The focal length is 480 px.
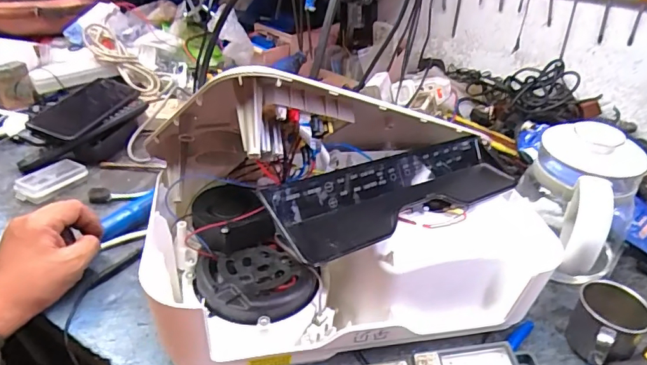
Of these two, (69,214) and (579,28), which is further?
(579,28)

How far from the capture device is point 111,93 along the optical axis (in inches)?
65.04

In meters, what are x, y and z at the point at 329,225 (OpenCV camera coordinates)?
(0.006, 0.038, 0.426)

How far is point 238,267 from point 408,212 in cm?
17.8

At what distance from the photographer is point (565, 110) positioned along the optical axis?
2.665ft

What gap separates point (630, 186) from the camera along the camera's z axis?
0.52 m

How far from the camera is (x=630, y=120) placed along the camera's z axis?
0.86 meters

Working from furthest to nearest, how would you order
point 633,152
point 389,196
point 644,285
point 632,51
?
point 632,51, point 644,285, point 633,152, point 389,196

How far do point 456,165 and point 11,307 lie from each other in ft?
1.56

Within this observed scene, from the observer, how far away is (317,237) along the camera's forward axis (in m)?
0.41

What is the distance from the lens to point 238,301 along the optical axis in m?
0.45

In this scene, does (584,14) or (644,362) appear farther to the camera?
(584,14)

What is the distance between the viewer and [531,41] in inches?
35.31

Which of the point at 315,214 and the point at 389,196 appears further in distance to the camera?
the point at 389,196

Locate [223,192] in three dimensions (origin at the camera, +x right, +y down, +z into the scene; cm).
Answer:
(-10.9, 1.1, 53.4)

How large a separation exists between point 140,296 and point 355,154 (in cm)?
28.9

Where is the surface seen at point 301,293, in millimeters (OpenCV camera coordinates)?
(-20, 107, 468)

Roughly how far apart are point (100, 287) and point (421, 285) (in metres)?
0.35

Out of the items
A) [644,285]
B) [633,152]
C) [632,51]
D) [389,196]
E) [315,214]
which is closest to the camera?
[315,214]

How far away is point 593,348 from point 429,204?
207 millimetres

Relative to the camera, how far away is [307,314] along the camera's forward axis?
46.7cm

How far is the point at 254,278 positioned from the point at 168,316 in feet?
0.37

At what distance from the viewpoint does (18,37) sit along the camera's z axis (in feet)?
3.04
